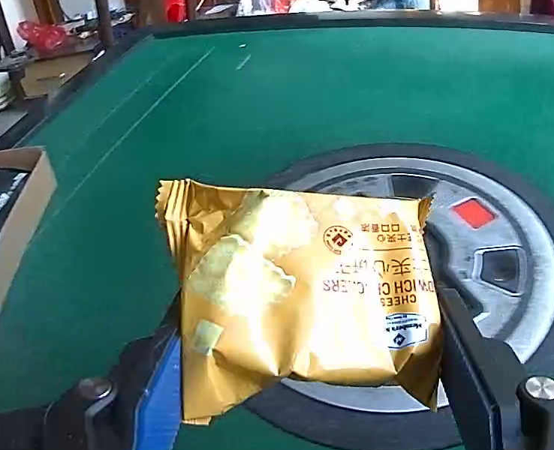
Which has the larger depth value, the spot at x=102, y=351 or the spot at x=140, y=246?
the spot at x=140, y=246
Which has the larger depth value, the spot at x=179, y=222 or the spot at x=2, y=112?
the spot at x=2, y=112
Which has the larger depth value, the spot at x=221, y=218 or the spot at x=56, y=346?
the spot at x=56, y=346
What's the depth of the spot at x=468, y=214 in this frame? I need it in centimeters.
27.1 centimeters
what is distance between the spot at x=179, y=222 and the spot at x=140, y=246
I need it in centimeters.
19.7 centimeters
